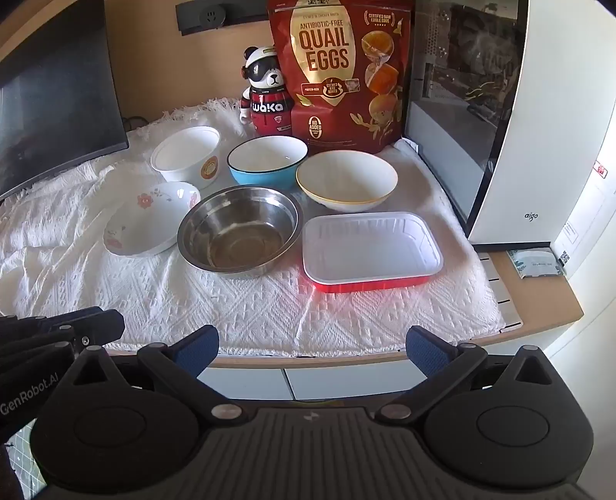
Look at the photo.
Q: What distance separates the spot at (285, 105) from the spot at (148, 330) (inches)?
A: 18.0
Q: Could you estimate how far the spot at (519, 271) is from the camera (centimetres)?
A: 35.4
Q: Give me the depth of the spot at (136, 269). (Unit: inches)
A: 15.4
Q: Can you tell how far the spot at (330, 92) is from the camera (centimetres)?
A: 45.7
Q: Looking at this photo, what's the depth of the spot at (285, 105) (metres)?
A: 0.499
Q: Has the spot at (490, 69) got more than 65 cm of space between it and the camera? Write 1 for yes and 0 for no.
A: 0
